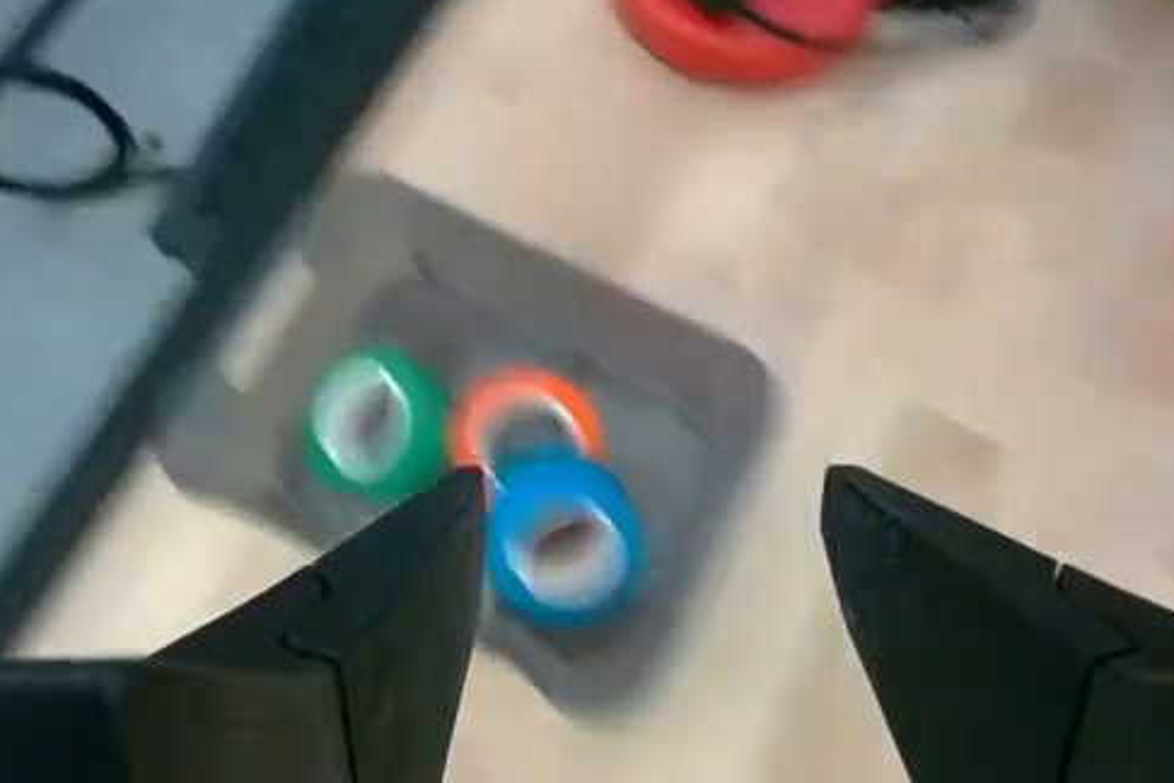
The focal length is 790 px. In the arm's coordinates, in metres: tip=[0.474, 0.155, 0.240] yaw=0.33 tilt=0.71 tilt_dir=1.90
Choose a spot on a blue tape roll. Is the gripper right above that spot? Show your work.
Blue tape roll: pixel (561, 535)
Where the gripper would land: (609, 593)
Error right in the image ≈ -0.018 m
Error up in the image ≈ 0.020 m
Image right, in the arm's axes = (cos(yaw), sin(yaw)) = (cos(0.33), sin(0.33)) = (0.946, 0.324)
Image up, in the arm's axes = (-sin(yaw), cos(yaw)) = (-0.324, 0.946)
Move = error right · image right + error up · image up = -0.018 · (0.946, 0.324) + 0.020 · (-0.324, 0.946) = (-0.024, 0.013) m
Target = tip + move = (0.474, 0.155) + (-0.024, 0.013) = (0.450, 0.168) m
Distance to move = √((-0.024)² + 0.013²) = 0.027 m
Lined up (within 0.02 m)? 0.027 ≥ 0.02, so no
